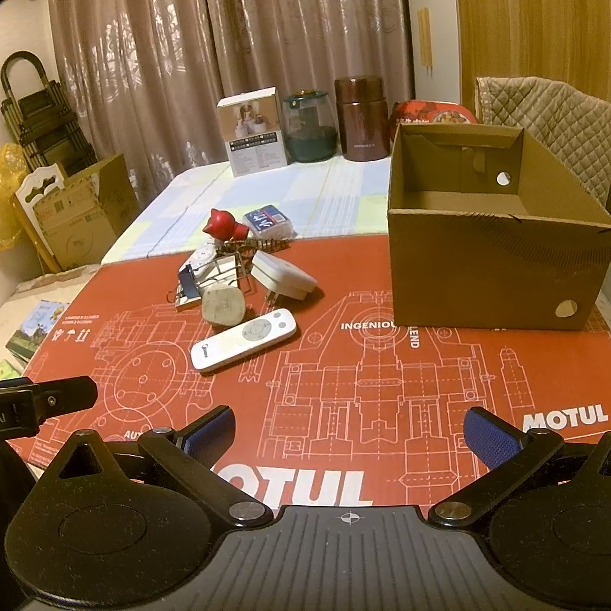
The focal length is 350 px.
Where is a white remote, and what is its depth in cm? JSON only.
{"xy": [244, 340], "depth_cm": 35.9}
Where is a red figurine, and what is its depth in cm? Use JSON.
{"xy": [224, 224], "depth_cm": 48.8}
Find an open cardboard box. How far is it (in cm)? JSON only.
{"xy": [501, 263], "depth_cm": 28.7}
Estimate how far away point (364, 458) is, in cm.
27.1
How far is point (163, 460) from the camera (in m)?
0.071
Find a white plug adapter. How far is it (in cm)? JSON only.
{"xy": [283, 281], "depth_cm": 37.5}
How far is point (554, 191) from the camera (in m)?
0.376
